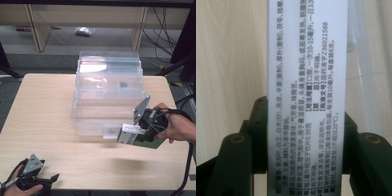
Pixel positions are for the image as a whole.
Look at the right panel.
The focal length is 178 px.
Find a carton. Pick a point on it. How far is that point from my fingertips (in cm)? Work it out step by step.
Where the fingertips would meet: at (291, 111), depth ≈ 11.2 cm
Carton: at (308, 82), depth ≈ 6.9 cm
Ahead = object depth − fingertip depth = 6.9 − 11.2 = -4.3 cm
Right of the fingertips ≈ 0.3 cm
Down from the fingertips ≈ -1.5 cm
Distance = √(ahead² + right² + down²) = √((-4.3)² + 0.3² + (-1.5)²) = 4.6 cm
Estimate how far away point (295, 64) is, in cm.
6.8
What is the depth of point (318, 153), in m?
0.072
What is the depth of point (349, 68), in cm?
26.6
